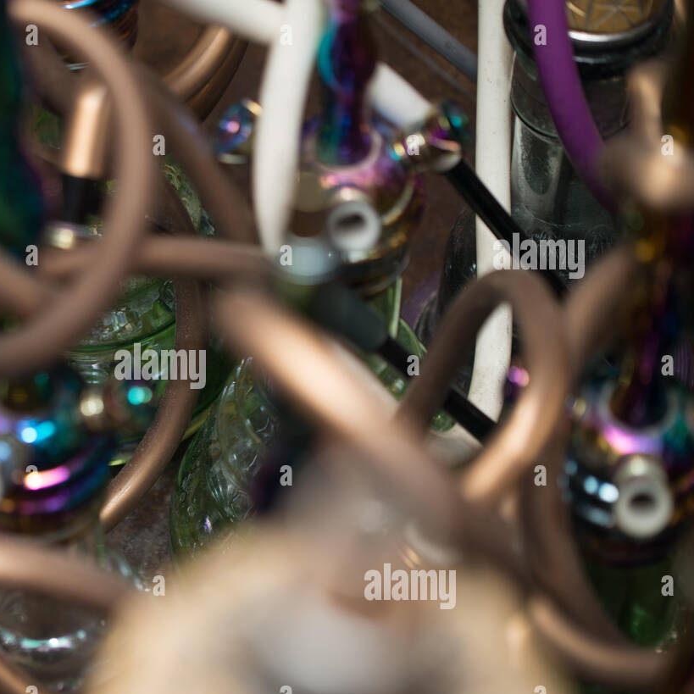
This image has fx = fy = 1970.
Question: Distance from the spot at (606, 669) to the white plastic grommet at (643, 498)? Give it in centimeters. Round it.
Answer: 6 centimetres

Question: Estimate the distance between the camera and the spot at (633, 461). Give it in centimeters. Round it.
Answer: 63 centimetres

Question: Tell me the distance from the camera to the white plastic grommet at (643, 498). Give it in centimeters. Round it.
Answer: 63 centimetres

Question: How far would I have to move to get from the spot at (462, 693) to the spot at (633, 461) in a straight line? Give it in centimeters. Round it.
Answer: 13 centimetres

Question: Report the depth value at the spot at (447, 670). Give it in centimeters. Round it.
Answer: 54 centimetres

